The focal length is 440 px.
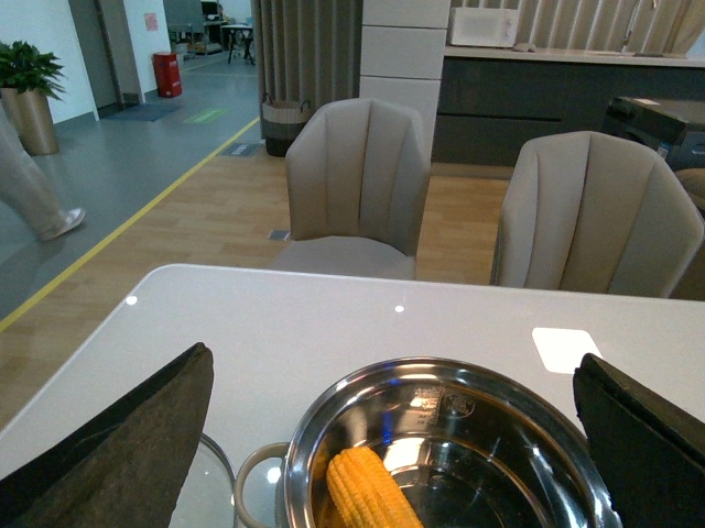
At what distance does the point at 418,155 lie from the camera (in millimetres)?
1308

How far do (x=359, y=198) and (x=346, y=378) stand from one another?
1.162 m

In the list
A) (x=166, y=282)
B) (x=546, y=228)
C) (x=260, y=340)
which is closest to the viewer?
(x=260, y=340)

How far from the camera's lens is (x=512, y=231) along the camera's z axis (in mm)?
1086

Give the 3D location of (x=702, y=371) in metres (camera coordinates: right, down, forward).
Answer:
(0.498, 0.143, 0.618)

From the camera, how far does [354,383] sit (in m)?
0.390

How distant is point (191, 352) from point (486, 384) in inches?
13.82

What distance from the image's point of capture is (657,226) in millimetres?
1032

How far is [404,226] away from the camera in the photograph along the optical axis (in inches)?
56.85

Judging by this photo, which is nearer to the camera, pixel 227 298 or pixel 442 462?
pixel 442 462

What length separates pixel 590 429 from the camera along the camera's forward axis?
0.305 feet

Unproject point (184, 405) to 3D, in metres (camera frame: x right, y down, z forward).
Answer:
(-0.032, 0.026, 0.084)

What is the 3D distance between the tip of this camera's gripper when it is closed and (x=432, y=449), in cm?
36.6

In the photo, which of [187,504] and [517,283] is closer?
[187,504]

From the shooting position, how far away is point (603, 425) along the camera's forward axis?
0.089 m

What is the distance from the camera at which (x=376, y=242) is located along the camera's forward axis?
1570 millimetres

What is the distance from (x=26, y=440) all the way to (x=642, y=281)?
1252 millimetres

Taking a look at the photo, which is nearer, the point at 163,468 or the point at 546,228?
the point at 163,468

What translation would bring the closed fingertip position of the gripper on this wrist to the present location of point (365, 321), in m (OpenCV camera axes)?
(0.013, 0.060, 0.599)

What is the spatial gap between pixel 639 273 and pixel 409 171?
67.5cm

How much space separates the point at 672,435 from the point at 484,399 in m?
0.341

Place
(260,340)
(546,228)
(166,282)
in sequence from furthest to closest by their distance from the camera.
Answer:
(546,228), (166,282), (260,340)

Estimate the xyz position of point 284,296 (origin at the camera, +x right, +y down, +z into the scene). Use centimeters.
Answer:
(-11.5, 4.5, 75.7)

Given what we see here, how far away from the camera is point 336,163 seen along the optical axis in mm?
1435

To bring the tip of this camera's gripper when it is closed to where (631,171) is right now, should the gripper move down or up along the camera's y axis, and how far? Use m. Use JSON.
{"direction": "up", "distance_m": 0.262}

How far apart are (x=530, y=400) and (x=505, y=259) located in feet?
2.587

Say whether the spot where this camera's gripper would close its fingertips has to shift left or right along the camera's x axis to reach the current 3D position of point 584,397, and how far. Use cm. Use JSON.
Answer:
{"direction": "right", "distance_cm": 4.2}
